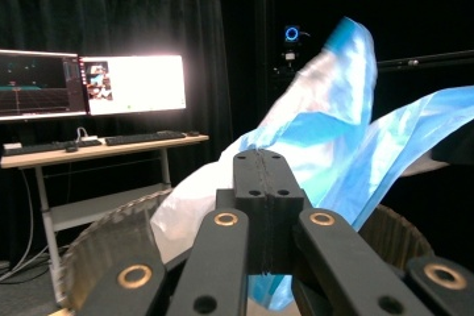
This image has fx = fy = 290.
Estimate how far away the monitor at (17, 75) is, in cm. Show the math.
Physical span ≈ 34.1 cm
Opposite edges: (17, 50), (17, 119)
Apparent span = 119 - 50 = 69 px
Depth = focal length × physical span / apparent span = 290 × 34.1 / 69 = 143.3 cm
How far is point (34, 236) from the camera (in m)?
1.68
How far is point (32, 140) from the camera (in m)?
1.55
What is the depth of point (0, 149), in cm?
159.8
